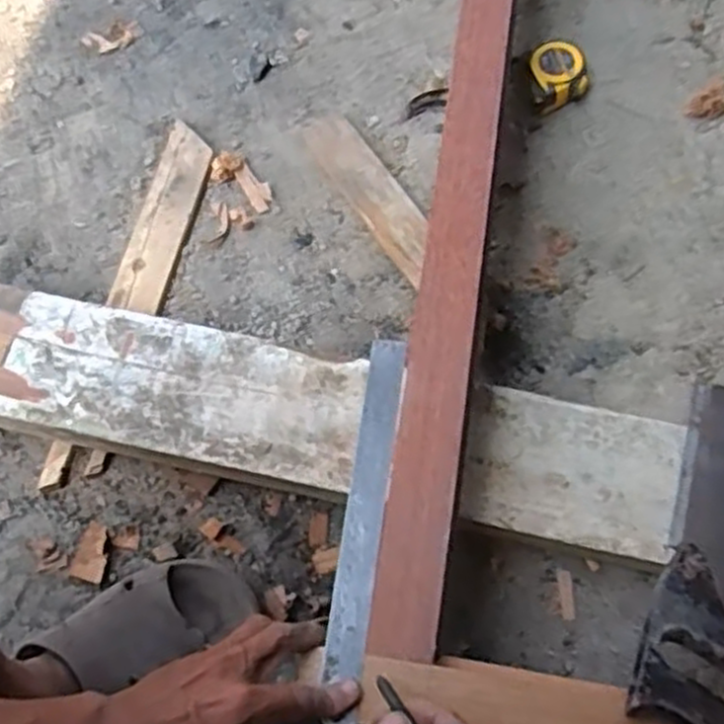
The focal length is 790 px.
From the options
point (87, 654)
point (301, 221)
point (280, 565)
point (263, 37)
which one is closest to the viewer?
point (87, 654)

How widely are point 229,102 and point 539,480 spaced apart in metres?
0.549

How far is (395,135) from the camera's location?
0.874 m

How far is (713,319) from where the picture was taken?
78.3cm

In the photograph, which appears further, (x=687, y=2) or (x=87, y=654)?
(x=687, y=2)

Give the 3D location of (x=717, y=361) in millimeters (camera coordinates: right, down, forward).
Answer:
(340, 0, 768)

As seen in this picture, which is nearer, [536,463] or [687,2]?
[536,463]

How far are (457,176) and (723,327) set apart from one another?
12.53 inches

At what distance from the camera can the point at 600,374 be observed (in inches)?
30.21

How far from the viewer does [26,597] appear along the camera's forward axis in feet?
2.311

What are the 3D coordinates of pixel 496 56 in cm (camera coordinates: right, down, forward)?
(12.0, -27.3, 72.0)

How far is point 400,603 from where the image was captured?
53.4 centimetres

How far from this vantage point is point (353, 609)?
53.4 centimetres

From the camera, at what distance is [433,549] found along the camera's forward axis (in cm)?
54.4

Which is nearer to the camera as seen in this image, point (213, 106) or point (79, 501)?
point (79, 501)

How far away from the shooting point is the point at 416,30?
3.089 feet

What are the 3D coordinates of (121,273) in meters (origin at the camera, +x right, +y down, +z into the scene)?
(-0.248, -0.092, 0.808)

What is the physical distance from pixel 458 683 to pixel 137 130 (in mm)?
678

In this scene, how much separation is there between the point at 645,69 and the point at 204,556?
704mm

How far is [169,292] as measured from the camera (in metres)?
0.807

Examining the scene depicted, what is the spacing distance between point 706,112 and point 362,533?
24.71 inches

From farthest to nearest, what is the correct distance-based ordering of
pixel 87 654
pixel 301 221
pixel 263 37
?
pixel 263 37 → pixel 301 221 → pixel 87 654

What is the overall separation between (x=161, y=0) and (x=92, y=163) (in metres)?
0.241
